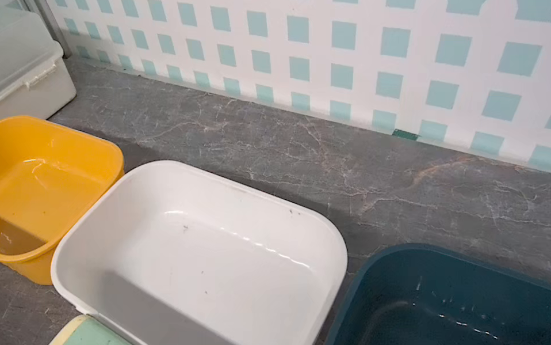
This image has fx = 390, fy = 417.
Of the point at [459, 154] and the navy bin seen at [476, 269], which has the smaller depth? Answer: The navy bin seen at [476, 269] is closer.
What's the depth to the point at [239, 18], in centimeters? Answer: 55.8 cm from the camera.
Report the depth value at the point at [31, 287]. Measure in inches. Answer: 15.4 in or so.
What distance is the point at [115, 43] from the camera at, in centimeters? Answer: Roughly 72.0 cm from the viewpoint.
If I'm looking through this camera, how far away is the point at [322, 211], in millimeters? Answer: That's 426 mm.
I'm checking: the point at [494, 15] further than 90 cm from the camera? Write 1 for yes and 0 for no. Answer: 0
